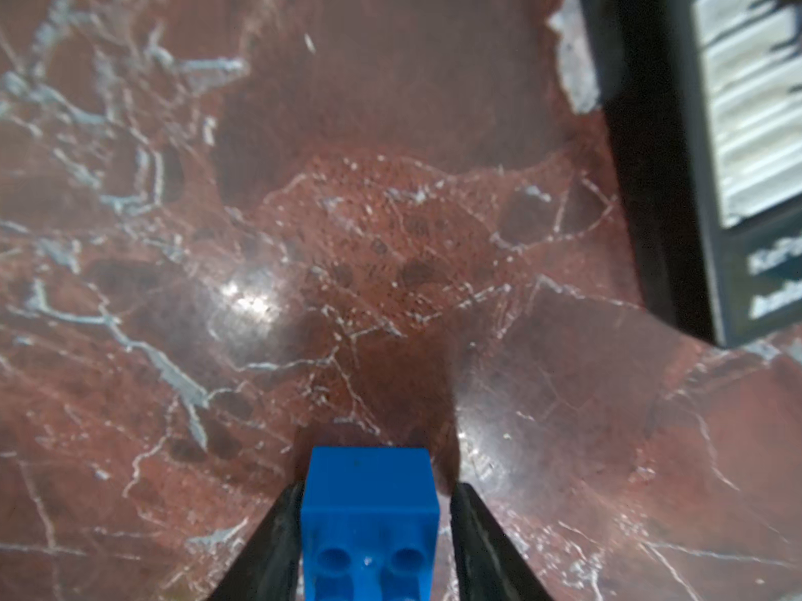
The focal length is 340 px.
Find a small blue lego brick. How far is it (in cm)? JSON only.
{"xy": [368, 520], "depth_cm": 7.8}
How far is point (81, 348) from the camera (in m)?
0.083
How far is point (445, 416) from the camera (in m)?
0.091
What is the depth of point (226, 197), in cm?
7.3
